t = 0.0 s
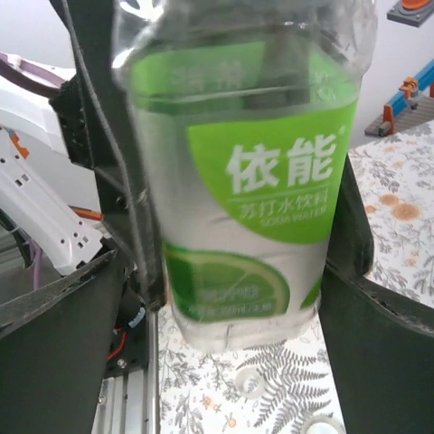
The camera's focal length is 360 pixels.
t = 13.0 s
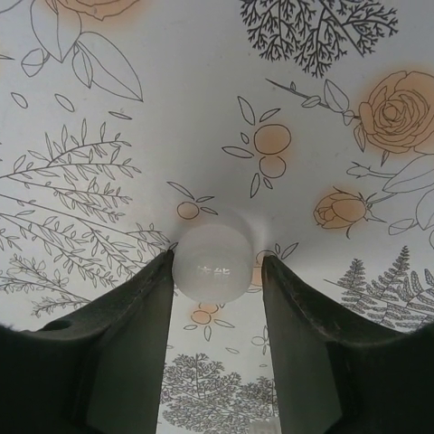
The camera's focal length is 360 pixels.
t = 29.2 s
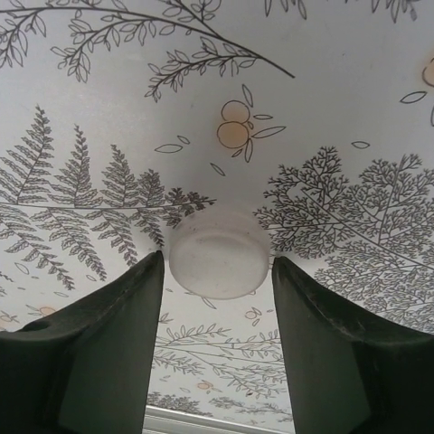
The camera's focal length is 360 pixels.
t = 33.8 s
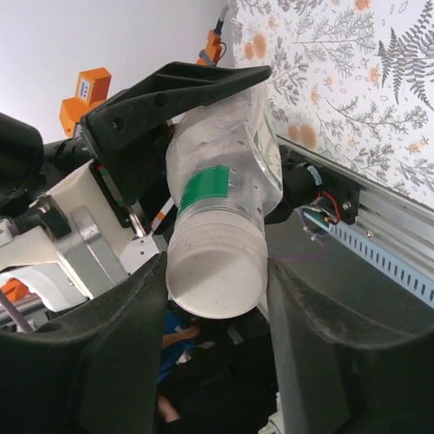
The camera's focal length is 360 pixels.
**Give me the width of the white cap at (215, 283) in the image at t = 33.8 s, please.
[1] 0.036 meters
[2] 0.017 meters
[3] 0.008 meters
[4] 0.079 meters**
[1]

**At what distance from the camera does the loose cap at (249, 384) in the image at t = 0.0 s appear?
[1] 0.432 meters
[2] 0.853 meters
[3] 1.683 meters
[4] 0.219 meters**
[1]

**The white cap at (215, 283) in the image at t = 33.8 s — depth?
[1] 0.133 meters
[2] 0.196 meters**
[1]

